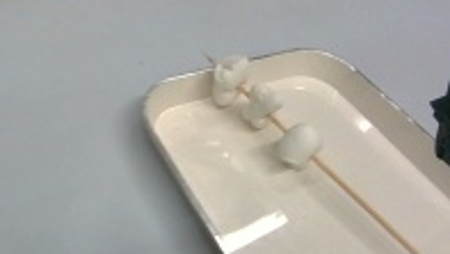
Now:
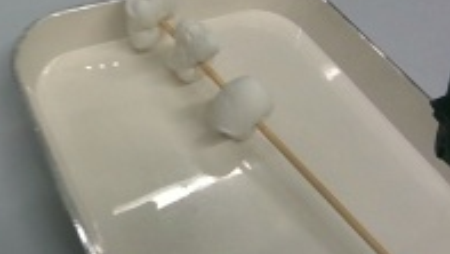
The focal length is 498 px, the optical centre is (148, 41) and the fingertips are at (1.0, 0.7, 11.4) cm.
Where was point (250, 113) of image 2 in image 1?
[307, 148]
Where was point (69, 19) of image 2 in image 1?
[175, 84]
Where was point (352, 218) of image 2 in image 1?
[382, 220]
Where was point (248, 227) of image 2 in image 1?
[309, 227]
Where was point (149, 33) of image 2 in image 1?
[230, 94]
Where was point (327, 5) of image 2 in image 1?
[356, 72]
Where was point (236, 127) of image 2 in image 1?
[298, 158]
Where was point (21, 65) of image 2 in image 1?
[148, 116]
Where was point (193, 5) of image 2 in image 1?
[259, 73]
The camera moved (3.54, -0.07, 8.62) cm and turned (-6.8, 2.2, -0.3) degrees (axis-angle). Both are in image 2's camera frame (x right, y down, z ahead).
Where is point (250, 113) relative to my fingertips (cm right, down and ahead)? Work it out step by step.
Match in image 1: (307, 148)
Lens distortion: small
Corrected for the turn = (307, 148) rotated by (6.8, -2.2, 0.3) degrees = (283, 87)
Parallax in x = 283 - 250 = 33 px
Pixels from centre = 283 - 148 = 135 px
Depth = (focal length * move right - pixels from centre * move ahead) / parallax = (498 * 3.54 - 135 * 8.62) / 33 = (1762.92 - 1163.7) / 33 = 599.22 / 33 = 18.2 cm
Right of the camera = (x - centre x) * depth / focal length = (250 - 148) * 18.2 / 498 = 3.7 cm
Down from the camera = (y - centre y) * depth / focal length = (113 - 41) * 18.2 / 498 = 2.6 cm
From the fingertips = (right, down, depth) - fingertips = (3.7, 2.6, 18.2) - (1.0, 0.7, 11.4) = (2.7, 1.9, 6.8) cm
Between the fingers? no
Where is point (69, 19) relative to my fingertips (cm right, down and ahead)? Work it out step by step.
Match in image 1: (175, 84)
Lens distortion: small
Corrected for the turn = (175, 84) rotated by (6.8, -2.2, 0.3) degrees = (156, 25)
Parallax in x = 156 - 69 = 87 px
Pixels from centre = 156 - 148 = 8 px
Depth = (focal length * move right - pixels from centre * move ahead) / parallax = (498 * 3.54 - 8 * 8.62) / 87 = (1762.92 - 68.96) / 87 = 1693.96 / 87 = 19.5 cm
Right of the camera = (x - centre x) * depth / focal length = (69 - 148) * 19.5 / 498 = -3.1 cm
Down from the camera = (y - centre y) * depth / focal length = (19 - 41) * 19.5 / 498 = -0.9 cm
From the fingertips = (right, down, depth) - fingertips = (-3.1, -0.9, 19.5) - (1.0, 0.7, 11.4) = (-4.1, -1.6, 8.1) cm
Between the fingers? no
